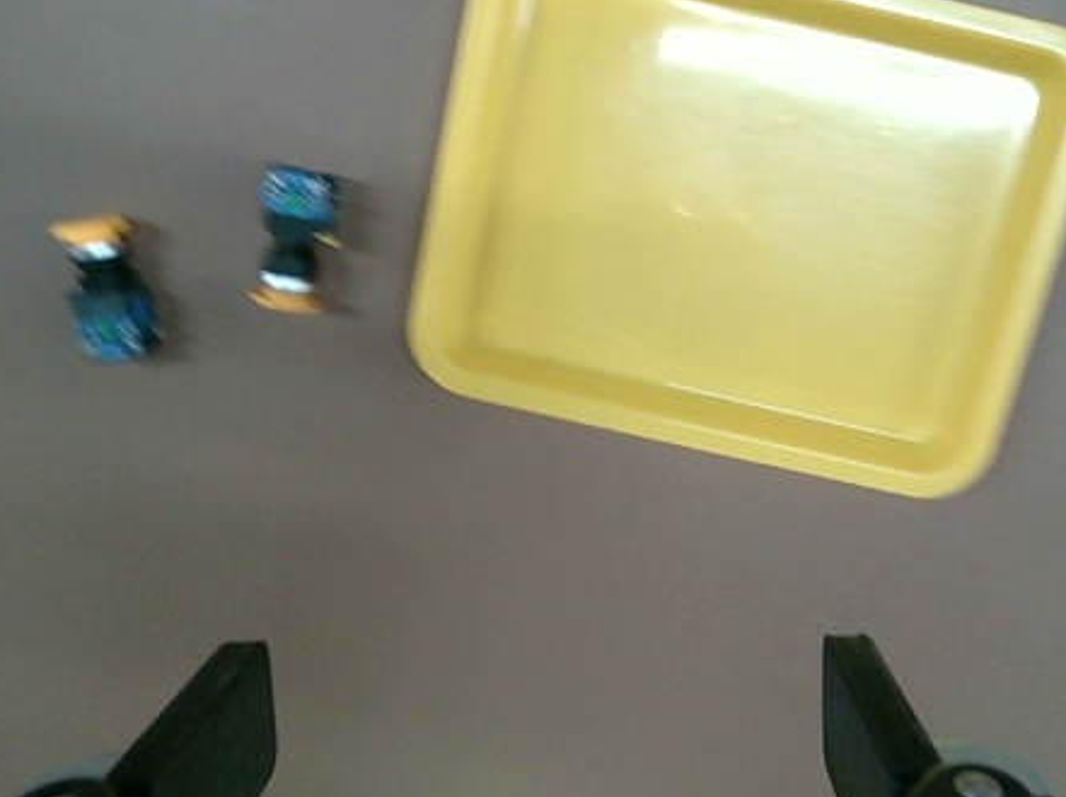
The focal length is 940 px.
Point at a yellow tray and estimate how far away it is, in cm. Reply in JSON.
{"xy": [752, 206], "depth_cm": 52.6}
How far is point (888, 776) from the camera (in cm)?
11.3
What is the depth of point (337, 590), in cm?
59.2
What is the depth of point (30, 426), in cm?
58.0
